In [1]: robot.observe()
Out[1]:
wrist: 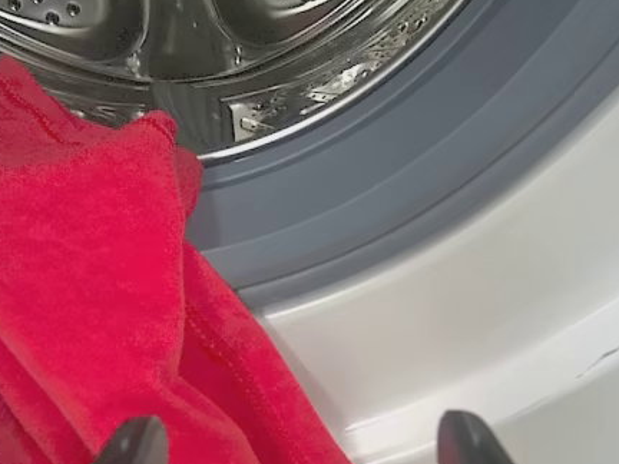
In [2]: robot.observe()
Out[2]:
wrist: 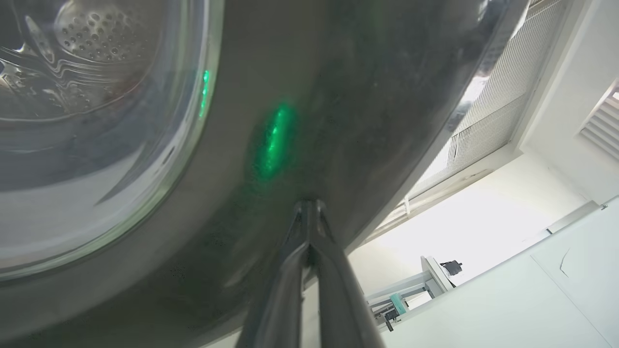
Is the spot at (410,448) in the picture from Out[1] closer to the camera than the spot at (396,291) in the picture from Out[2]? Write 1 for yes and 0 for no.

1

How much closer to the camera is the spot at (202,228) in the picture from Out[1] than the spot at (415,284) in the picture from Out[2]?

47.1 inches

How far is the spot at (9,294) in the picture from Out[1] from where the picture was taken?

approximately 6.7 inches

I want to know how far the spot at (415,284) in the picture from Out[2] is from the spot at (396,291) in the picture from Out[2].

approximately 4.9 inches

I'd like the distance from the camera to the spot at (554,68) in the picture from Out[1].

approximately 7.1 inches

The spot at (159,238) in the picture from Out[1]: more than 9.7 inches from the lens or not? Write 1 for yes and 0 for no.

0

